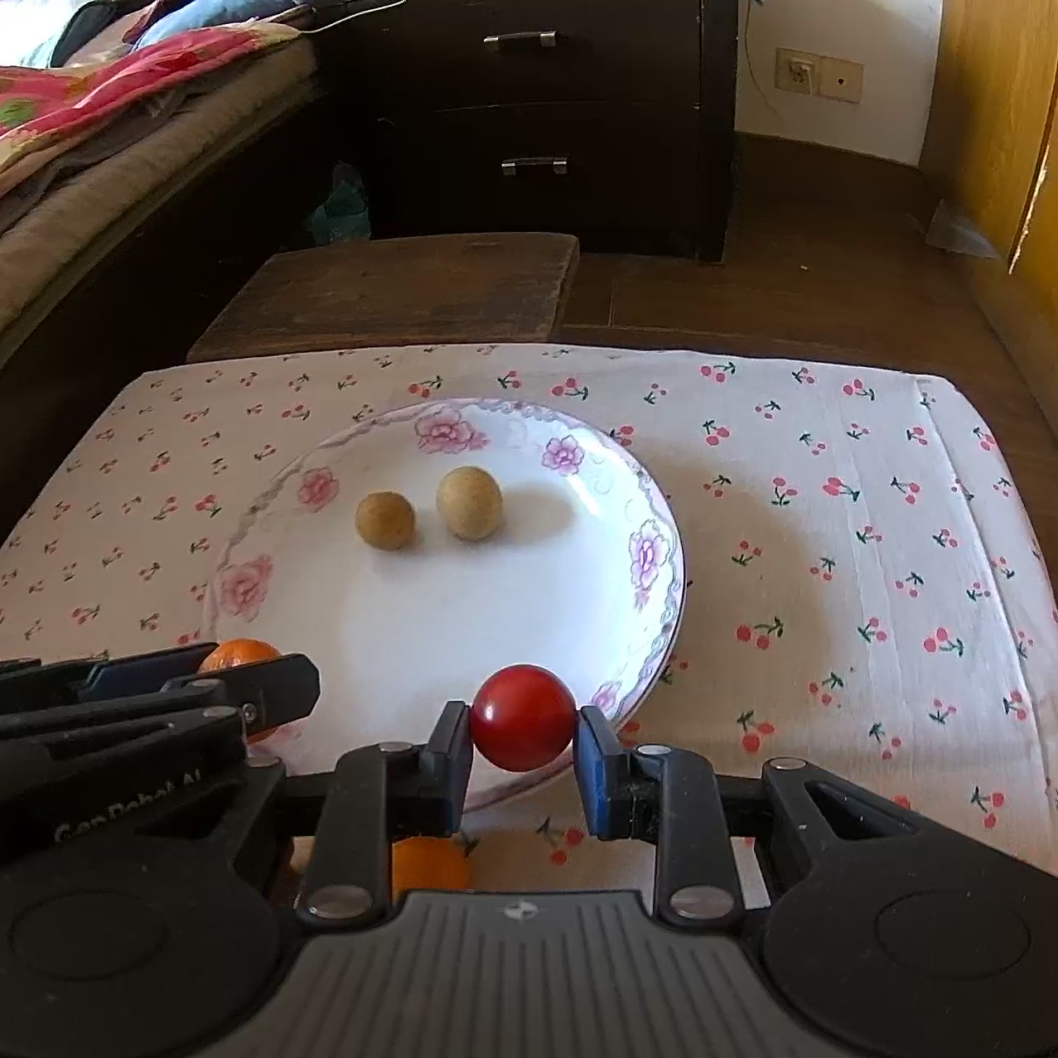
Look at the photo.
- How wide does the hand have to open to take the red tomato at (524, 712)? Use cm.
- Somewhere near 2.4 centimetres.
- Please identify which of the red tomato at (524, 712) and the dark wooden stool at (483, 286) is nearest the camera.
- The red tomato is in front.
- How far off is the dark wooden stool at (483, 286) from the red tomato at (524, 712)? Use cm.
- Just about 34.7 centimetres.
